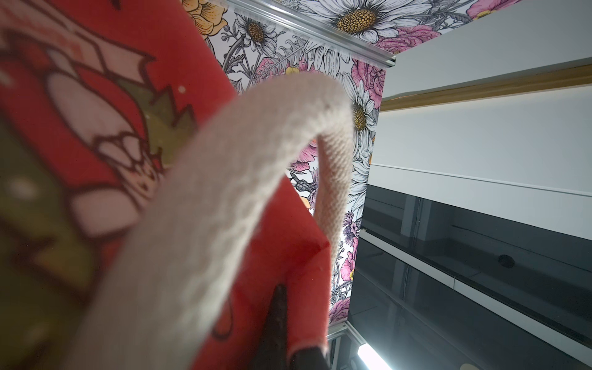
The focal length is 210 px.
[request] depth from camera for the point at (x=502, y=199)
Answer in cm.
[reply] Approximately 131.9 cm.
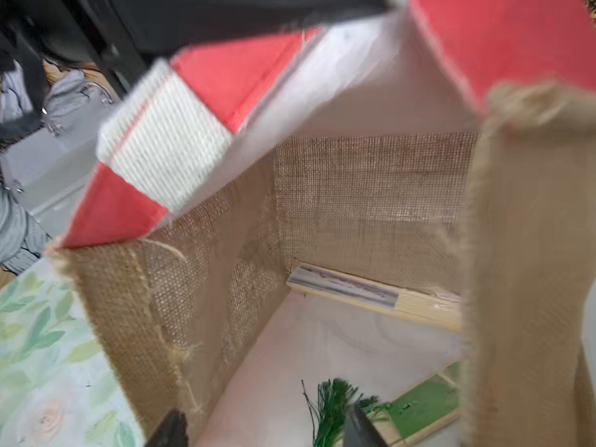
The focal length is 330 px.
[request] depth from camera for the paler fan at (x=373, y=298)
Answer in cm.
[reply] Approximately 32.9 cm.
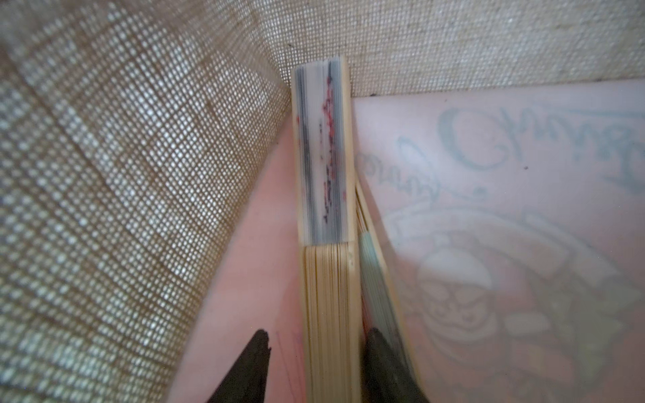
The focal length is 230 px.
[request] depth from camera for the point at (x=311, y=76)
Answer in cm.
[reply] Approximately 12.4 cm.
